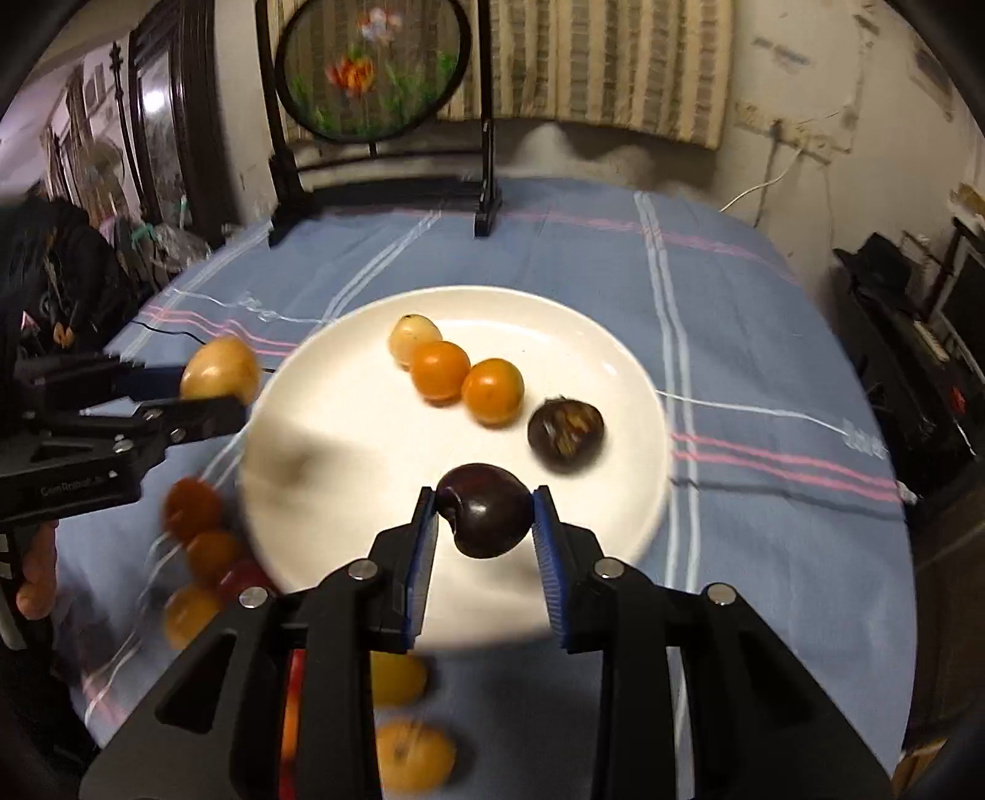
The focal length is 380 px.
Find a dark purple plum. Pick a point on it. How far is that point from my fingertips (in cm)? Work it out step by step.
Where the fingertips would meet: pixel (491, 507), depth ~ 12.9 cm
Dark purple plum: pixel (486, 510), depth ~ 10.9 cm
Ahead = object depth - fingertip depth = 10.9 - 12.9 = -2.0 cm
Right of the fingertips ~ -0.2 cm
Down from the fingertips ~ -0.5 cm
Distance = sqrt(ahead**2 + right**2 + down**2) = sqrt((-2.0)**2 + (-0.2)**2 + (-0.5)**2) = 2.1 cm
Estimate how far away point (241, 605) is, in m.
0.057
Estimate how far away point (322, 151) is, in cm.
105.1
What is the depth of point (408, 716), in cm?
12.9
